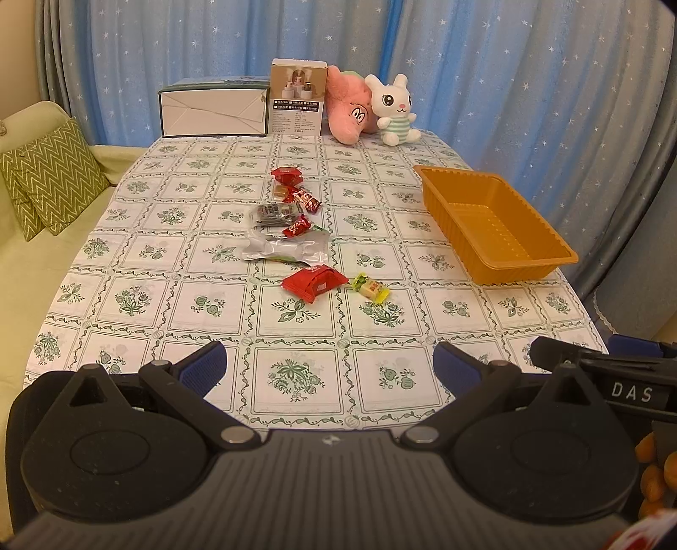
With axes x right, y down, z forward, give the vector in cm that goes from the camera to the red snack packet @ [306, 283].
[-2.7, 1.8, 36.2]
